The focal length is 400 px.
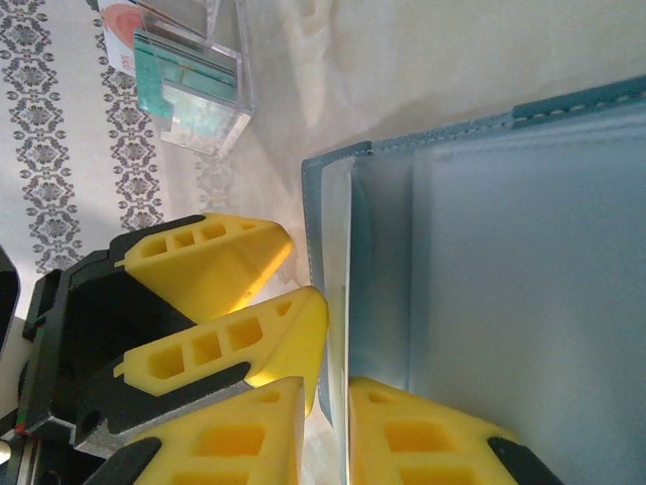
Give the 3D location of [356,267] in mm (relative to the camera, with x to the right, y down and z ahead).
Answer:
(11, 6, 126)

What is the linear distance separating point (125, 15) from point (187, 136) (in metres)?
0.081

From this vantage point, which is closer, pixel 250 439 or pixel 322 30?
pixel 250 439

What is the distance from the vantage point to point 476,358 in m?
0.078

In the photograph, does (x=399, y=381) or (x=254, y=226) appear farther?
(x=254, y=226)

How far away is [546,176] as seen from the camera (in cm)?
6.1

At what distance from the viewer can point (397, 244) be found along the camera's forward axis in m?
0.103

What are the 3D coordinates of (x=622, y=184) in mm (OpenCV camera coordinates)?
(39, -8, 51)

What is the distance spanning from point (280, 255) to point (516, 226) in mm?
113

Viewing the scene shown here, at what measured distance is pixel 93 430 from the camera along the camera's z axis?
103 mm

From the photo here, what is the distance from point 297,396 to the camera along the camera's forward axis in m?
0.080

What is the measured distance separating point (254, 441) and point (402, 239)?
5.7cm

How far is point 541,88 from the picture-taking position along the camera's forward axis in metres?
0.065

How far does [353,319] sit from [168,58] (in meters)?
0.171

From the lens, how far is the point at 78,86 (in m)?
0.642

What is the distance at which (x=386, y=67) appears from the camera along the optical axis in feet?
0.339

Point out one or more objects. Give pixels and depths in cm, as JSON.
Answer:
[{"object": "wall", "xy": [40, 132], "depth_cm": 62.7}, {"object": "card holder", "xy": [525, 304], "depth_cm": 6.6}]
